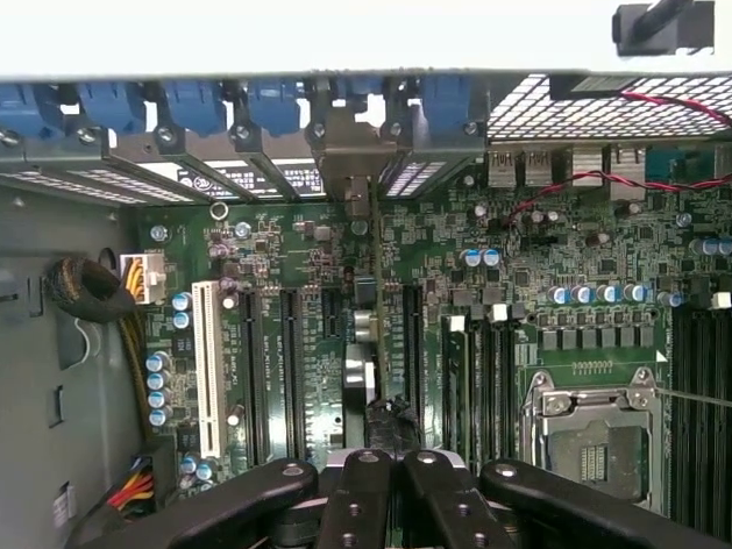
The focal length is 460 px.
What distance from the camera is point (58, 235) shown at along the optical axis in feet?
0.58

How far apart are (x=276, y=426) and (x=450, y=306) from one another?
0.11 meters

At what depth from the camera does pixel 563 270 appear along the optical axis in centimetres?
23.7

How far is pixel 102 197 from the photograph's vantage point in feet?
0.62

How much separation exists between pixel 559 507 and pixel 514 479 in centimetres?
1.1

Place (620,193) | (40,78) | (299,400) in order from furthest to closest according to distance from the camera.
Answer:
(299,400)
(620,193)
(40,78)

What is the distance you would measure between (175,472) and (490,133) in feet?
0.71

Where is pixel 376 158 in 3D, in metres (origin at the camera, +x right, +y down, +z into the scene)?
(0.003, -0.034, 0.136)

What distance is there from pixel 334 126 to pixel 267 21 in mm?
44

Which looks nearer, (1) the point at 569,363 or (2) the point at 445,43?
(2) the point at 445,43

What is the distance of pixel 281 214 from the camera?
23.1 centimetres

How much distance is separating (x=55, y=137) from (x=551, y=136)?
0.18 metres

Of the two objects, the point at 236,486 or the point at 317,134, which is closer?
the point at 236,486

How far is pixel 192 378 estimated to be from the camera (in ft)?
0.76

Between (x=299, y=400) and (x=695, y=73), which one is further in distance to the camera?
(x=299, y=400)

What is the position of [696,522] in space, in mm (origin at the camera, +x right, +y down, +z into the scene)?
(180, 135, 244)

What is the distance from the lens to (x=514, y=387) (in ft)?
0.78

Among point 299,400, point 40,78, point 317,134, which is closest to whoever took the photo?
point 40,78

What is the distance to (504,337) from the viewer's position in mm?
234

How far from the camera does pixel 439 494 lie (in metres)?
0.09

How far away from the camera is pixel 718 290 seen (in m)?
0.23

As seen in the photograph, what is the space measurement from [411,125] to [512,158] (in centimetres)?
11.1

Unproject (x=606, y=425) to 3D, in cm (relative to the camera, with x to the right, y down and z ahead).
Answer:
(12.7, 8.0, 23.9)
